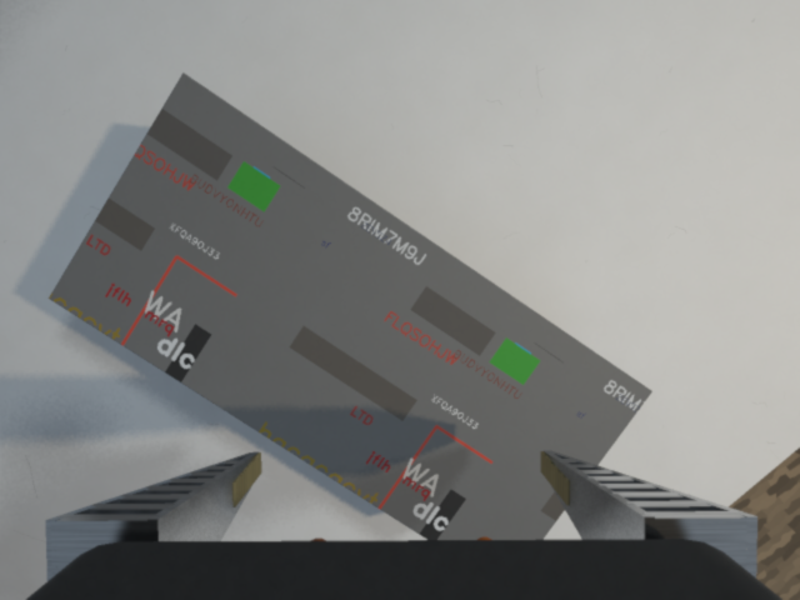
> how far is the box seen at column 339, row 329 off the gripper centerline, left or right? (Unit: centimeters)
Left 2.8 cm
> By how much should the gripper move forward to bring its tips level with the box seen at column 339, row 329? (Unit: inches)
Around 1.1 in
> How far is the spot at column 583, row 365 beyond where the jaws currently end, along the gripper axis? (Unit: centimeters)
Around 2.9 cm
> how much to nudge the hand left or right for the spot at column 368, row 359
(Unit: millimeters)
Left 15 mm
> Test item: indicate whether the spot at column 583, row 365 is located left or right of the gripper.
Right
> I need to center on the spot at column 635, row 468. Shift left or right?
Right
